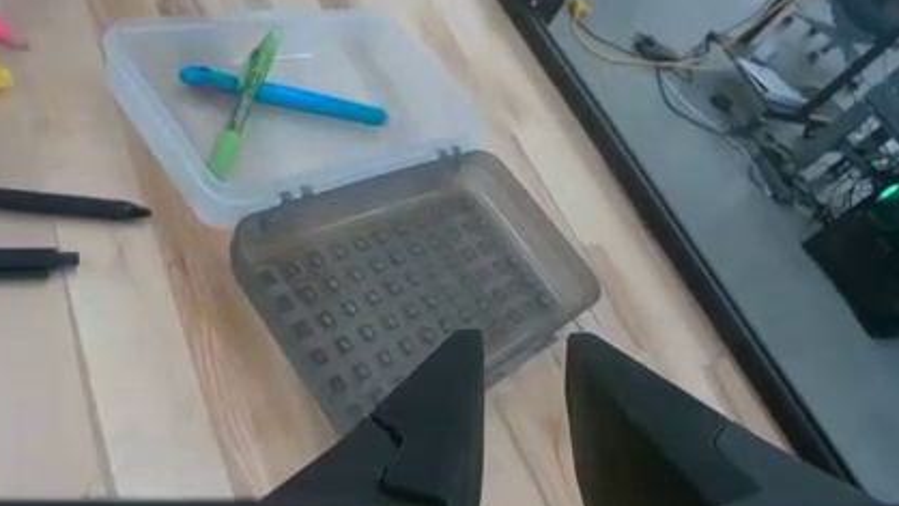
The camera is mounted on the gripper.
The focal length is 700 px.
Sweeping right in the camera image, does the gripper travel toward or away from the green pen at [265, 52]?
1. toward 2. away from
2
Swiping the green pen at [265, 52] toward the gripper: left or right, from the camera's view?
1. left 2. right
2
